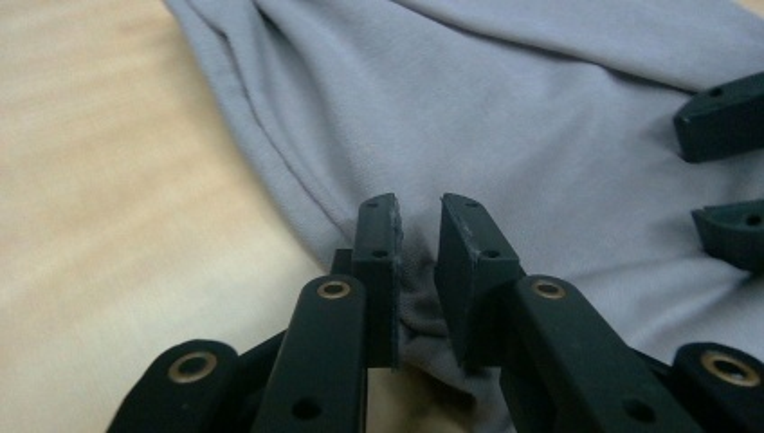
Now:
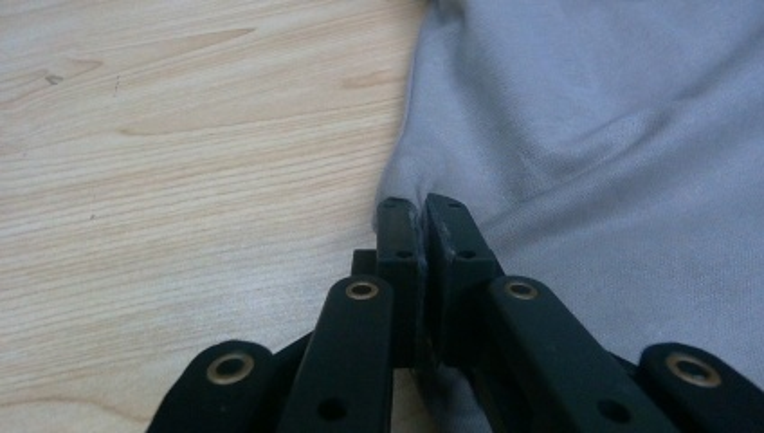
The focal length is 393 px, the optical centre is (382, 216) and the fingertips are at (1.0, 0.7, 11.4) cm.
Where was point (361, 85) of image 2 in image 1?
[137, 25]
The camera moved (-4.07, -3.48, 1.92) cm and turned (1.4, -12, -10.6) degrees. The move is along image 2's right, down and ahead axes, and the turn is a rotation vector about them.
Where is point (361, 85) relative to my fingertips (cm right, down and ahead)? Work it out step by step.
Match in image 1: (137, 25)
Lens distortion: small
Corrected for the turn = (137, 25) rotated by (-1.4, 12, 10.6) degrees = (274, 23)
Parallax in x = 274 − 361 = -87 px
Pixels from centre = 274 − 382 = -108 px
Depth = (focal length × move right − pixels from centre × move ahead) ÷ parallax = (393 × (-4.07) − (-108) × 1.92) ÷ (-87) = (-1599.51 − (-207.36)) ÷ (-87) = -1392.15 ÷ (-87) = 16.0 cm
Right of the camera = (x − centre x) × depth ÷ focal length = (361 − 382) × 16.0 ÷ 393 = -0.9 cm
Down from the camera = (y − centre y) × depth ÷ focal length = (85 − 216) × 16.0 ÷ 393 = -5.3 cm
Offset = (right, down, depth) − fingertips = (-0.9, -5.3, 16.0) − (1.0, 0.7, 11.4) = (-1.9, -6.0, 4.6) cm
If I closed now, would that point be between the fingertips? no
